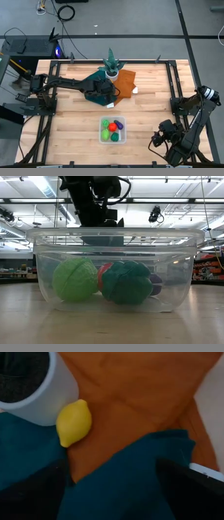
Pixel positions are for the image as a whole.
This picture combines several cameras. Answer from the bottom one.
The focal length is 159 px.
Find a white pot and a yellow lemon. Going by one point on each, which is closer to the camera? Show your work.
White pot: at (38, 393), depth ≈ 16.5 cm
Yellow lemon: at (74, 423), depth ≈ 19.3 cm
Depths: 16.5 < 19.3
Answer: white pot
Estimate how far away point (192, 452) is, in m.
0.18
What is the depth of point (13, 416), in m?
0.26
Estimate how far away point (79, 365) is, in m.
0.23
